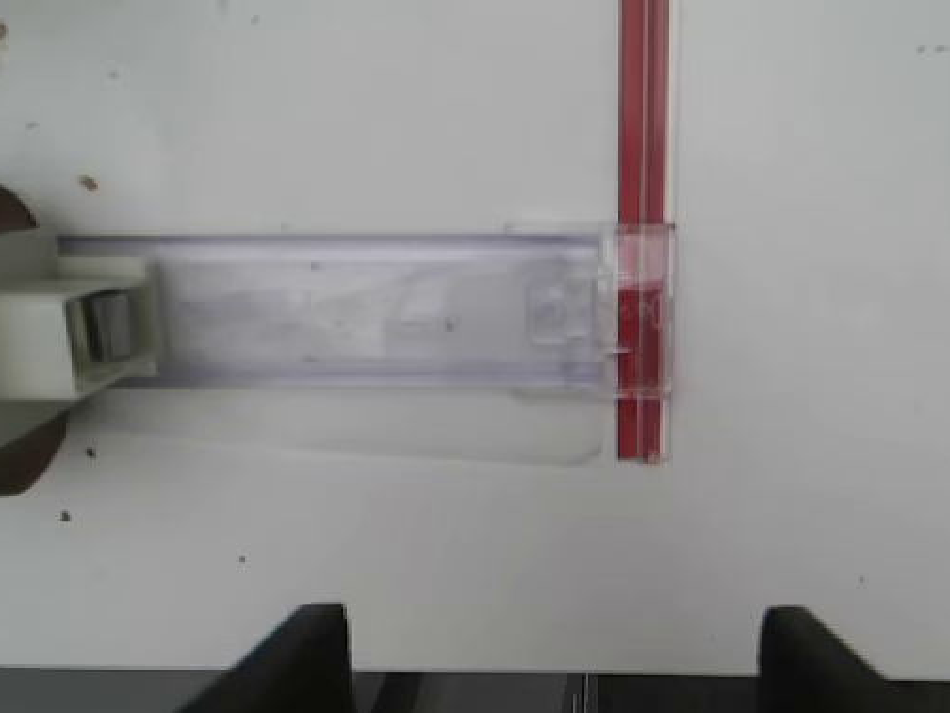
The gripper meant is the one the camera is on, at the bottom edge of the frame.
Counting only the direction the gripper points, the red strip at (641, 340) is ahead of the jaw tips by 10 centimetres.
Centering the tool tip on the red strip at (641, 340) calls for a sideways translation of 2 centimetres right.
